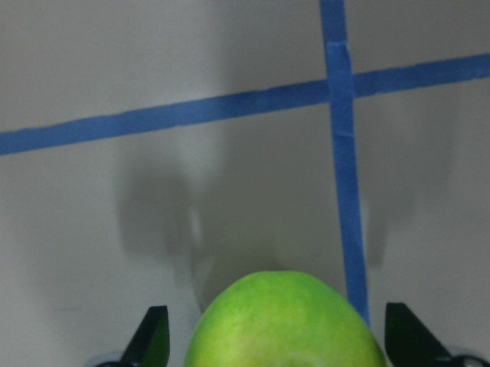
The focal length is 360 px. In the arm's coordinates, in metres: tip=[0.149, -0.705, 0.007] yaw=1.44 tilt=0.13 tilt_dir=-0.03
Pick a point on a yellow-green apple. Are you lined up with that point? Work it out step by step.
Yellow-green apple: at (284, 326)
Where the gripper would land: (271, 289)
Offset right in the picture ≈ 0.001 m
Offset up in the picture ≈ 0.013 m, after correcting for the viewing angle (in raw pixels, the point is below the landing spot)
Picture right, in the arm's axes = (cos(yaw), sin(yaw)) = (cos(1.44), sin(1.44)) = (0.130, 0.991)
Picture up, in the arm's axes = (-sin(yaw), cos(yaw)) = (-0.991, 0.130)
Move = offset right · picture right + offset up · picture up = 0.001 · (0.130, 0.991) + 0.013 · (-0.991, 0.130) = (-0.013, 0.003) m
New position = tip + move = (0.149, -0.705) + (-0.013, 0.003) = (0.136, -0.702) m
Length of the move = √((-0.013)² + 0.003²) = 0.013 m
Lined up (within 0.02 m)? 0.013 < 0.02, so yes
